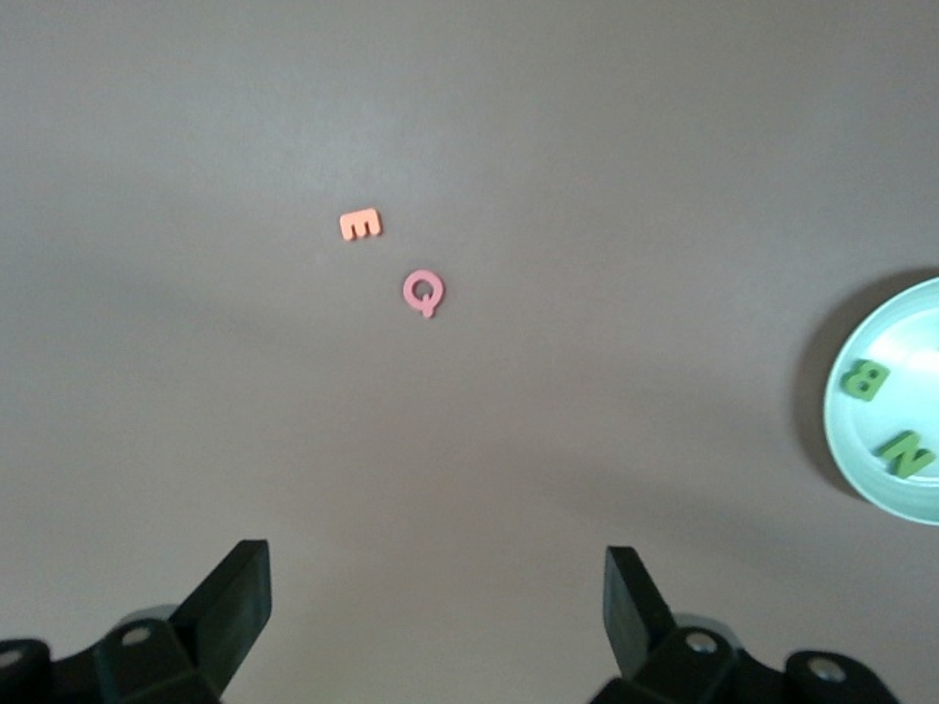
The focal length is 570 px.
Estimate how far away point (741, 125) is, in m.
0.434
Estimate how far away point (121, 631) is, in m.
0.105
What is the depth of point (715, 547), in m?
0.490
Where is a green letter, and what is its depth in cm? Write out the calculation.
Position in the image: (861, 382)
Endpoints: (853, 395), (875, 362)
Size in the image = sqrt((875 - 853)**2 + (395 - 362)**2) = 40 px
Physical size ~ 3.0 cm
Depth = focal length * physical size / size in the image = 570 * 3.0 / 40 = 42.8 cm
